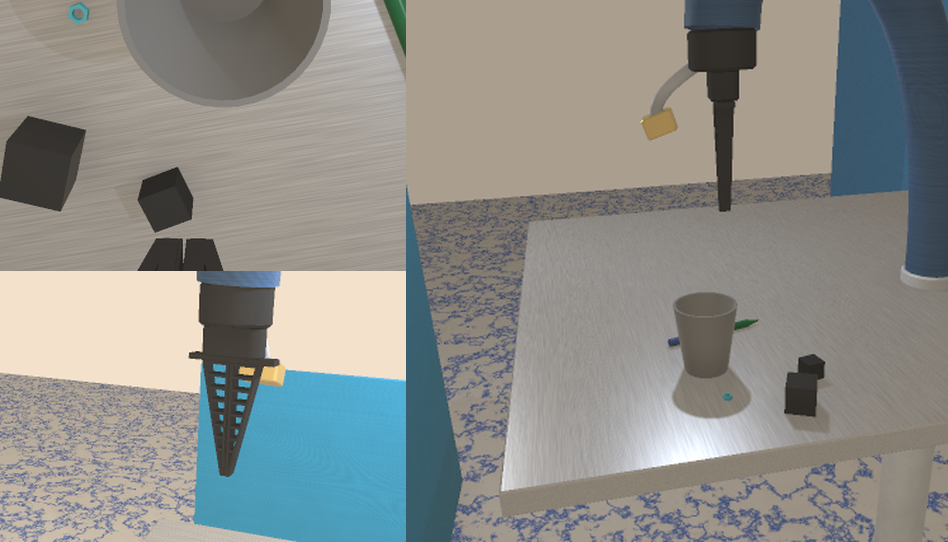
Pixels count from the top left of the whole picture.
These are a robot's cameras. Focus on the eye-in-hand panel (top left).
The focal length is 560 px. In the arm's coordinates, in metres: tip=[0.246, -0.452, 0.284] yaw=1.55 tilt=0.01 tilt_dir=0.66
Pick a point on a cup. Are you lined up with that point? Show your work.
Cup: at (223, 0)
Spot straight below the gripper: (207, 23)
Error right in the picture ≈ 0.009 m
Error up in the picture ≈ 0.011 m
Picture right, in the arm's axes = (cos(yaw), sin(yaw)) = (cos(1.55), sin(1.55)) = (0.021, 1.000)
Picture up, in the arm's axes = (-sin(yaw), cos(yaw)) = (-1.000, 0.021)
Move = error right · picture right + error up · picture up = 0.009 · (0.021, 1.000) + 0.011 · (-1.000, 0.021) = (-0.011, 0.009) m
New position = tip + move = (0.246, -0.452) + (-0.011, 0.009) = (0.235, -0.443) m
Distance to move = √((-0.011)² + 0.009²) = 0.014 m
Lined up (within 0.02 m)? 0.014 < 0.02, so yes
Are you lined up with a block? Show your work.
Block: at (166, 199)
Spot straight below the gripper: (207, 23)
Error right in the picture ≈ -0.022 m
Error up in the picture ≈ -0.095 m
Picture right, in the arm's axes = (cos(yaw), sin(yaw)) = (cos(1.55), sin(1.55)) = (0.021, 1.000)
Picture up, in the arm's axes = (-sin(yaw), cos(yaw)) = (-1.000, 0.021)
Move = error right · picture right + error up · picture up = -0.022 · (0.021, 1.000) + (-0.095) · (-1.000, 0.021) = (0.095, -0.024) m
New position = tip + move = (0.246, -0.452) + (0.095, -0.024) = (0.341, -0.476) m
Distance to move = √(0.095² + (-0.024)²) = 0.098 m
Lined up (within 0.02 m)? 0.098 ≥ 0.02, so no
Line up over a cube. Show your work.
Cube: at (42, 163)
Spot straight below the gripper: (207, 23)
Error right in the picture ≈ -0.086 m
Error up in the picture ≈ -0.069 m
Picture right, in the arm's axes = (cos(yaw), sin(yaw)) = (cos(1.55), sin(1.55)) = (0.021, 1.000)
Picture up, in the arm's axes = (-sin(yaw), cos(yaw)) = (-1.000, 0.021)
Move = error right · picture right + error up · picture up = -0.086 · (0.021, 1.000) + (-0.069) · (-1.000, 0.021) = (0.067, -0.087) m
New position = tip + move = (0.246, -0.452) + (0.067, -0.087) = (0.313, -0.539) m
Distance to move = √(0.067² + (-0.087)²) = 0.110 m
Already lined up (within 0.02 m)? 0.110 ≥ 0.02, so no
